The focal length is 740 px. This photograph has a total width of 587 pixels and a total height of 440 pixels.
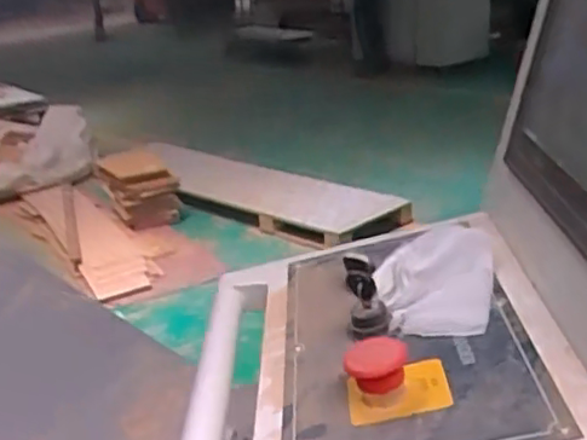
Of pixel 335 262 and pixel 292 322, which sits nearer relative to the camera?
pixel 292 322

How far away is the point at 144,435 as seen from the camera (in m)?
0.99

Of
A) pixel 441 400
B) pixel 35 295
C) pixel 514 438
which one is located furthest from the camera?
pixel 35 295

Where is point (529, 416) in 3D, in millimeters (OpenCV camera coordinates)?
(126, 105, 402)

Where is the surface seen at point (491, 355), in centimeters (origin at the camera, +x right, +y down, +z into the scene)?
(12.2, 8.4, 46.1)

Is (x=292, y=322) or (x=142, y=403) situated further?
(x=142, y=403)

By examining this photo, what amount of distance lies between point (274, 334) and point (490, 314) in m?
0.16

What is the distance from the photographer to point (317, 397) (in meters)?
0.48

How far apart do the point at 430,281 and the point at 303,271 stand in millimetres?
148

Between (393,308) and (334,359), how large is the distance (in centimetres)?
5.7

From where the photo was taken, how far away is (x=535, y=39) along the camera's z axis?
57.3 centimetres

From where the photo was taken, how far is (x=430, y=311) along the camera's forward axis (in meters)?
0.51

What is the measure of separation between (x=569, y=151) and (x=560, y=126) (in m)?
0.02

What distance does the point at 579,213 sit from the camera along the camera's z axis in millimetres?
461

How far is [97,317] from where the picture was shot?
134.3 cm

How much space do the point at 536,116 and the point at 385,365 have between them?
0.794 feet

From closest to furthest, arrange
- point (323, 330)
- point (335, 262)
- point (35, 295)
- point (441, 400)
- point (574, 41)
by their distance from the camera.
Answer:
point (441, 400)
point (574, 41)
point (323, 330)
point (335, 262)
point (35, 295)

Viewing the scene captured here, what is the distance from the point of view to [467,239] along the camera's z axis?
0.57m

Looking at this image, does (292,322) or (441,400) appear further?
(292,322)

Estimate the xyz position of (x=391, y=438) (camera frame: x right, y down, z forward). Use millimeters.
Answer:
(55, 123, 417)

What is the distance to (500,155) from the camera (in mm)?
618

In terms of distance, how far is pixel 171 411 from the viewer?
103.2 cm

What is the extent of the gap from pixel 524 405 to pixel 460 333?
0.09 metres
